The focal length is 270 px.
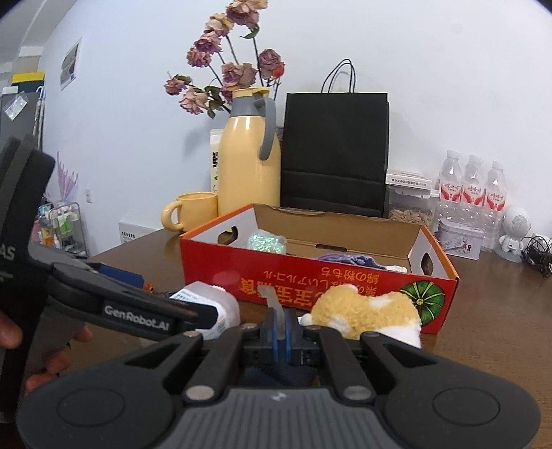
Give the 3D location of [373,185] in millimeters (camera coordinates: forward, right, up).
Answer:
(562, 215, 88)

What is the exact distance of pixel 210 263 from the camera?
31.5 centimetres

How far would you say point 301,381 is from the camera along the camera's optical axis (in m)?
0.171

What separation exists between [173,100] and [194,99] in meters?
0.426

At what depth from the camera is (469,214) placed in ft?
1.703

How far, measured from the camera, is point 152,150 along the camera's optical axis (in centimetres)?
102.2

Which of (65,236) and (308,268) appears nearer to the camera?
(308,268)

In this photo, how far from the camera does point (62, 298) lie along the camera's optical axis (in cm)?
11.0

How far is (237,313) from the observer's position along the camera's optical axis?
244 millimetres

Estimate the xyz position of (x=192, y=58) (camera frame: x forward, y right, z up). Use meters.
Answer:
(0.597, -0.223, 0.454)

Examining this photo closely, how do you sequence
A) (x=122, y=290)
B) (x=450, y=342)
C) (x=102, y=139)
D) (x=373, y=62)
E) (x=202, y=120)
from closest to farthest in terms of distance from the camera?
(x=122, y=290)
(x=450, y=342)
(x=373, y=62)
(x=202, y=120)
(x=102, y=139)

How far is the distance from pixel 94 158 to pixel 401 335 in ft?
5.454

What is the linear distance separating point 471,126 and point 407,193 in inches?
11.47

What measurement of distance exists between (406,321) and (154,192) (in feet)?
3.629

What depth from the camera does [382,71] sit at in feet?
1.916

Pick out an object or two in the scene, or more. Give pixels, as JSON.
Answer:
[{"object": "thin pale flat strip", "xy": [275, 306]}]

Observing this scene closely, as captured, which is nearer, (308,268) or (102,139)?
(308,268)

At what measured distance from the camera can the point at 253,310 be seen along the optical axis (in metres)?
0.298
